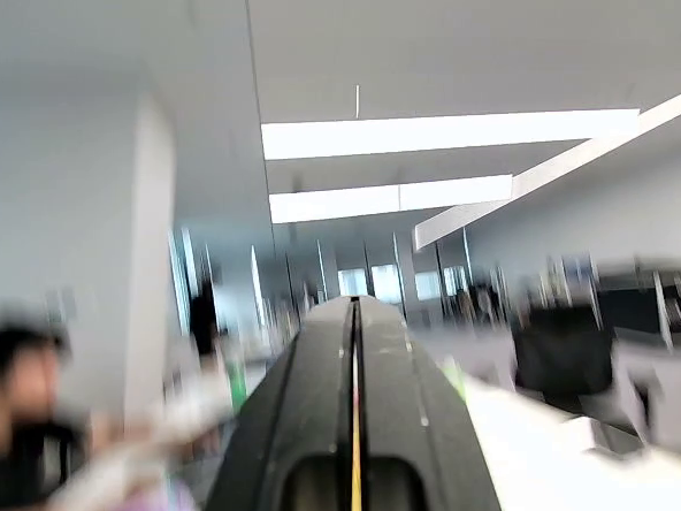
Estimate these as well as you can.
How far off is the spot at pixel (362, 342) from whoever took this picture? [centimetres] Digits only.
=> 7.0
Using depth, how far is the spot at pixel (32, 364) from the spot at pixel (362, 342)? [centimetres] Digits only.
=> 111.7
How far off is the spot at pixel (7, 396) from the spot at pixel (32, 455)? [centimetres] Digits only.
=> 18.1
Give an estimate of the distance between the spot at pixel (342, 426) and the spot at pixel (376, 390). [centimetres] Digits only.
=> 0.9
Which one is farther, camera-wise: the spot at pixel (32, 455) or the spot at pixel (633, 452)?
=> spot at pixel (32, 455)
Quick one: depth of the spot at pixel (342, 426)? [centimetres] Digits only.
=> 5.5
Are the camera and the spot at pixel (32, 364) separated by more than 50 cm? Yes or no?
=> Yes.
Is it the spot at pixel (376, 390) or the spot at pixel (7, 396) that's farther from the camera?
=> spot at pixel (7, 396)
